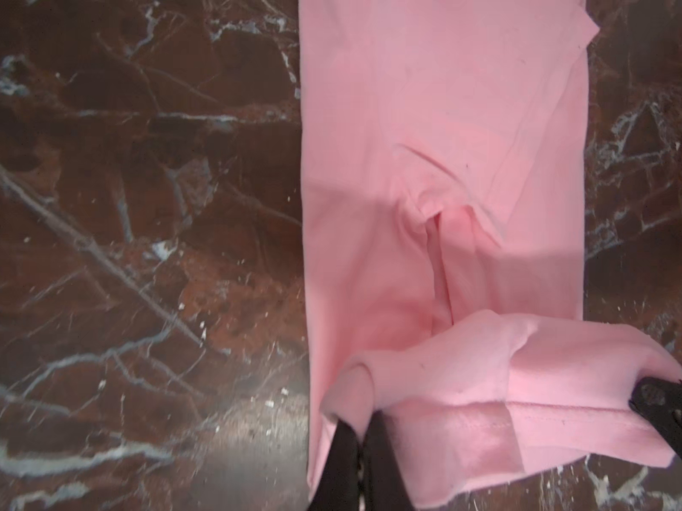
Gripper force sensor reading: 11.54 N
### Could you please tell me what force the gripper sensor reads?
11.54 N

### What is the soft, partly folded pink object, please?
It is a piece of pink fabric, which looks like a folded garment.

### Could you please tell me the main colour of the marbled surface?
Dark reddish brown

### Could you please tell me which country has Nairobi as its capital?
Kenya

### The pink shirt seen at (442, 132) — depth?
Around 0.189 metres.

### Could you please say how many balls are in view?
There are no balls in view.

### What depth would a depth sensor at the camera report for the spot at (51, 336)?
It's 0.171 metres away.

